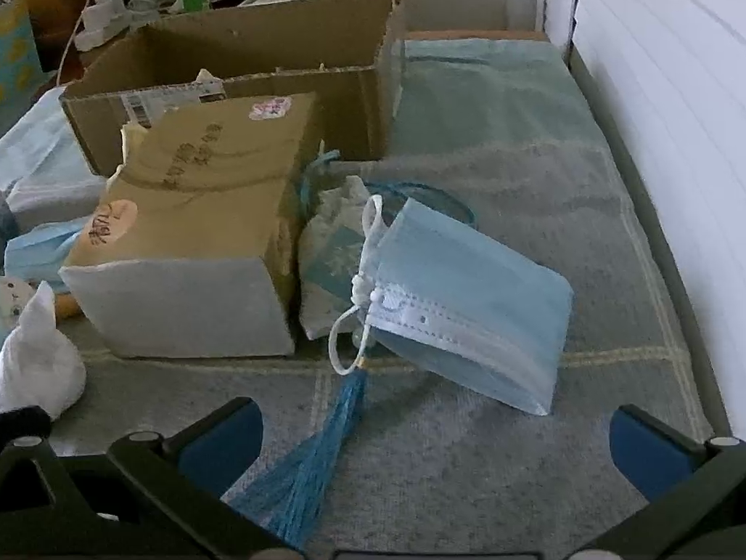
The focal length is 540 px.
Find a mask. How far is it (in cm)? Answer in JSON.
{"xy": [477, 291], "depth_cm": 18.7}
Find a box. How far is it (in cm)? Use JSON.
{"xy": [194, 248], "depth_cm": 18.4}
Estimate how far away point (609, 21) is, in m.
0.365
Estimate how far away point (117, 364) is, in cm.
21.8
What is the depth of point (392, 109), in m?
0.341
